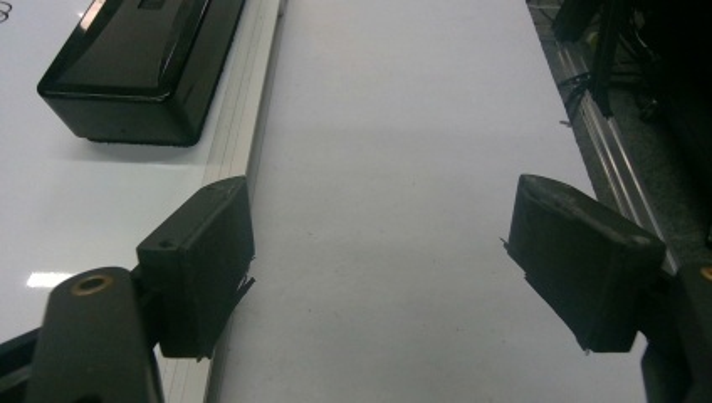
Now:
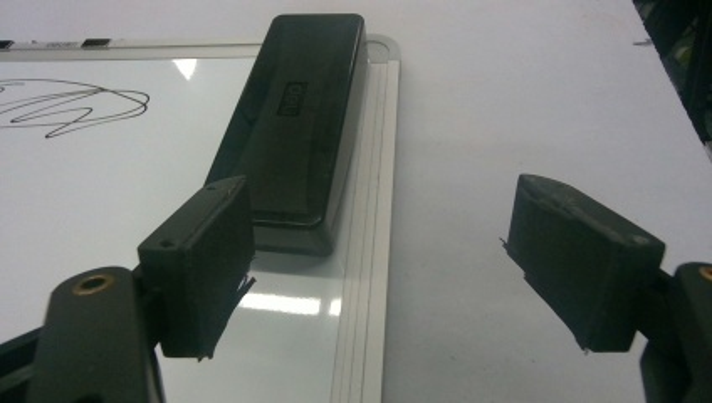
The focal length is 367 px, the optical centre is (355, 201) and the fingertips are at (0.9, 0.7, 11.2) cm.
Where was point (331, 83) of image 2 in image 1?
out of view
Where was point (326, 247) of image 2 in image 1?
[184, 132]
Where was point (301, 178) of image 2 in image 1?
[153, 59]
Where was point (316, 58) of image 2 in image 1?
out of view
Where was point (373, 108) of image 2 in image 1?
[251, 19]
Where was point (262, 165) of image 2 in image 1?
[115, 49]
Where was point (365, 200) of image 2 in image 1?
[231, 96]
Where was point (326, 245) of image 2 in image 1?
[184, 130]
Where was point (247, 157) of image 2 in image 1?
[100, 43]
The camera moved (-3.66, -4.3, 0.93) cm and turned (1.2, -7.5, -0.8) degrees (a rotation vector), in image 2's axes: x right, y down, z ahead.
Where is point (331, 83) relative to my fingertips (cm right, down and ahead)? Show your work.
Same point in image 1: out of view, so can't triangulate
Depth by eye: about 16.4 cm
Right of the camera = (x - centre x) * depth / focal length = (331 - 355) * 16.4 / 367 = -1.1 cm
Down from the camera = (y - centre y) * depth / focal length = (83 - 201) * 16.4 / 367 = -5.3 cm
Offset = (right, down, depth) - fingertips = (-1.1, -5.3, 16.4) - (0.9, 0.7, 11.2) = (-2.0, -6.0, 5.2) cm
Would closing now pinch that exact spot? no
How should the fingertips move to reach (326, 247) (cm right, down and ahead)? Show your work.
Same point in image 1: (184, 132)
Lens distortion: small
With the camera's turn undone = (184, 132) rotated by (-1.2, 7.5, 0.8) degrees = (241, 141)
Shift in y = 141 - 247 = -106 px
Pixels from centre = 141 - 201 = -60 px
Depth = (focal length * move down - pixels from centre * move ahead) / shift = (367 * (-4.3) - (-60) * 0.93) / (-106) = (-1578.1 - (-55.8)) / (-106) = -1522.3 / (-106) = 14.4 cm
Right of the camera = (x - centre x) * depth / focal length = (326 - 355) * 14.4 / 367 = -1.1 cm
Down from the camera = (y - centre y) * depth / focal length = (247 - 201) * 14.4 / 367 = 1.8 cm
Offset = (right, down, depth) - fingertips = (-1.1, 1.8, 14.4) - (0.9, 0.7, 11.2) = (-2.0, 1.1, 3.2) cm
Would closing now pinch that exact spot? no
